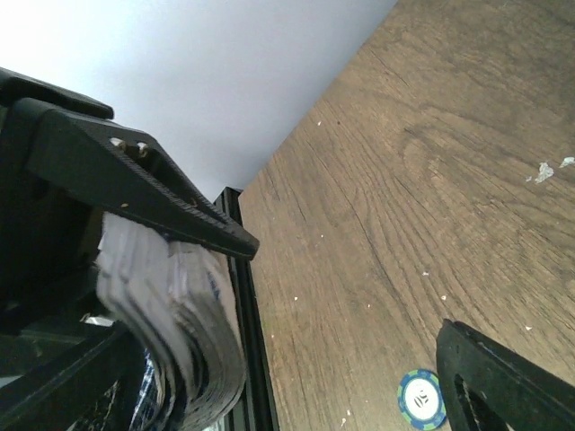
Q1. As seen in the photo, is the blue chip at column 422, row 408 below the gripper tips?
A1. yes

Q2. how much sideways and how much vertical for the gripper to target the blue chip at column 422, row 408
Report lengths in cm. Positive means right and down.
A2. (9.6, 16.0)

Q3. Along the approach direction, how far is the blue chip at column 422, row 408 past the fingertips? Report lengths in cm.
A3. 9.7

